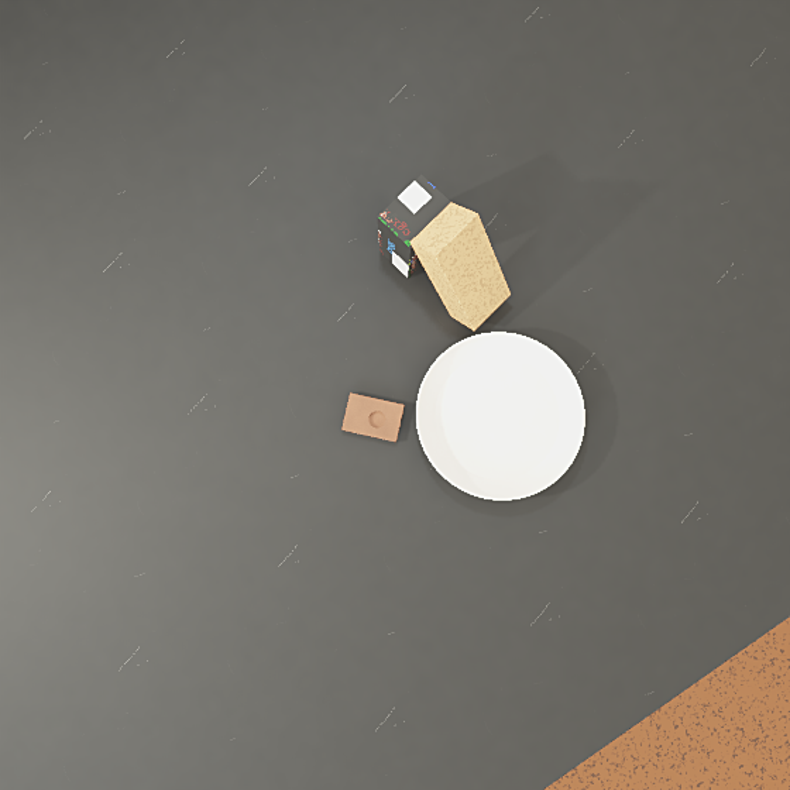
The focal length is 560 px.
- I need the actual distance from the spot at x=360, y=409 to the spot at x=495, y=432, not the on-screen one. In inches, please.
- 6.1 inches
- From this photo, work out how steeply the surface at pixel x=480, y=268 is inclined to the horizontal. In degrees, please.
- 54°
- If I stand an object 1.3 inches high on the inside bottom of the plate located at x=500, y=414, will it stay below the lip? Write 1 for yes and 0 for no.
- 0
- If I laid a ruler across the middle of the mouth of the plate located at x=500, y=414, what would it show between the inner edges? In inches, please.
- 7.1 inches
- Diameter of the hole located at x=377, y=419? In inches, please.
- 0.7 inches
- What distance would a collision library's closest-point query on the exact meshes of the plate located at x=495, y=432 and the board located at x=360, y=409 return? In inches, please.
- 0.7 inches
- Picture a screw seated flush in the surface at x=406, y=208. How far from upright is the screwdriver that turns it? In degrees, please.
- 0°
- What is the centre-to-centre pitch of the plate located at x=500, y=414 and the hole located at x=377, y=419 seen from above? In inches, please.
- 5.3 inches
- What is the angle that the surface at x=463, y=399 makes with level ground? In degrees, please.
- 0°
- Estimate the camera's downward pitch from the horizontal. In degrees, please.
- 83°
